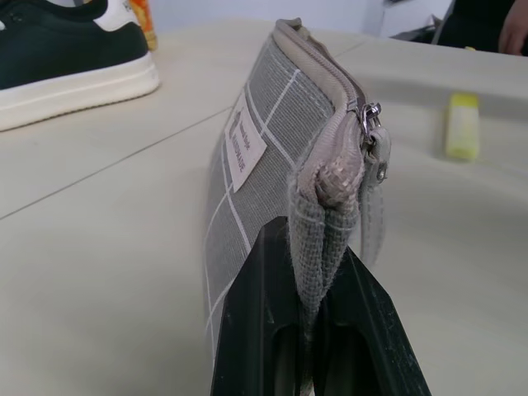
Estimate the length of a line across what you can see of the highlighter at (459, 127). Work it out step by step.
Physical size ≈ 2.9 cm
Endpoints: (445, 127), (479, 127)
Size in the image = 479 - 445 = 34 px
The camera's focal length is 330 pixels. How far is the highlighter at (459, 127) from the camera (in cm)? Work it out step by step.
Depth = focal length · physical size / size in the image = 330 · 2.9 / 34 = 28.1 cm
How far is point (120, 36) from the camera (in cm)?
34.5
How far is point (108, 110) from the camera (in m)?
0.355
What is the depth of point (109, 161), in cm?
27.2
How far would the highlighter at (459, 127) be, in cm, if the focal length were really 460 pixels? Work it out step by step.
Depth = focal length · physical size / size in the image = 460 · 2.9 / 34 = 39.2 cm
